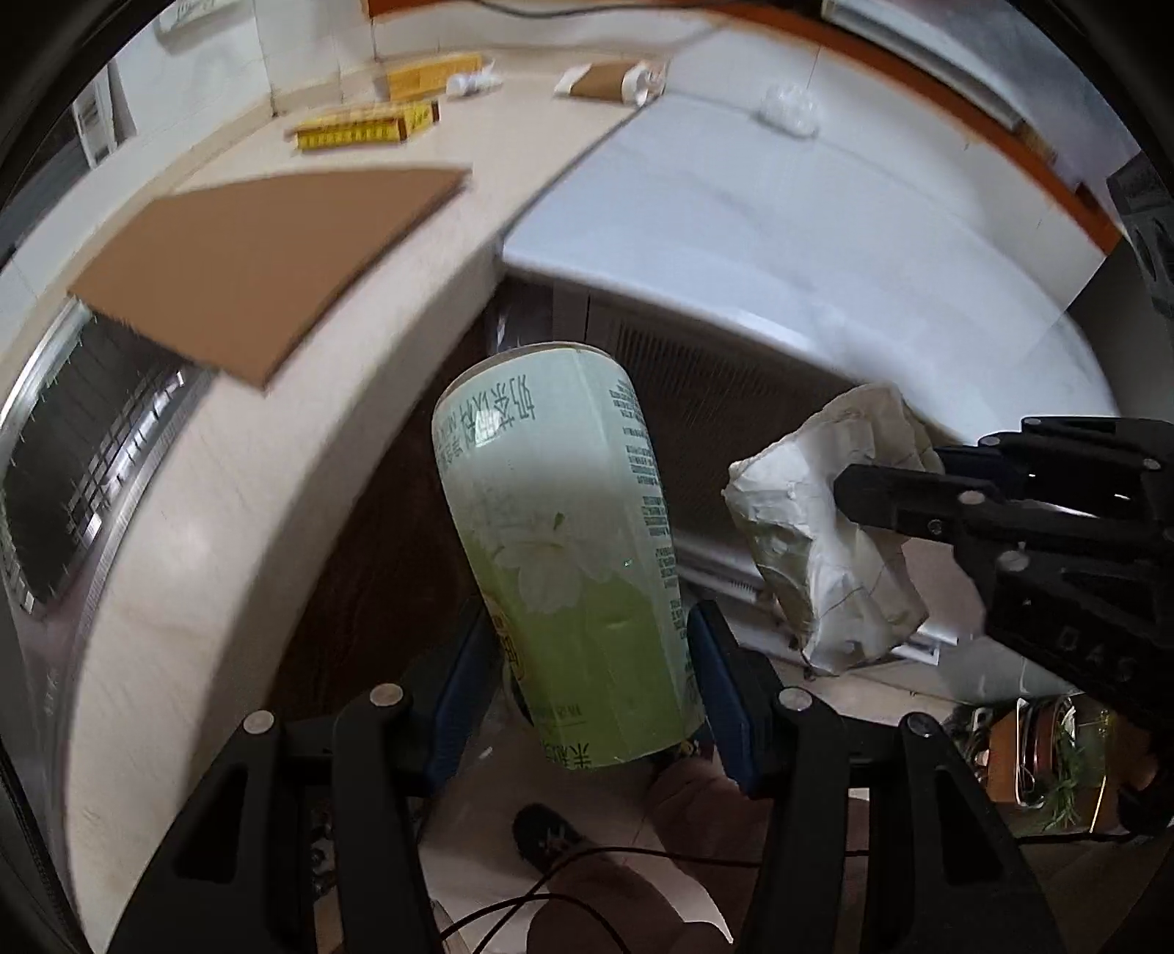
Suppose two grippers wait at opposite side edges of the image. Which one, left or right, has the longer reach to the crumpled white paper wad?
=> left
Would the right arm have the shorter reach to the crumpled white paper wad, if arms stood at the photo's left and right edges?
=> yes
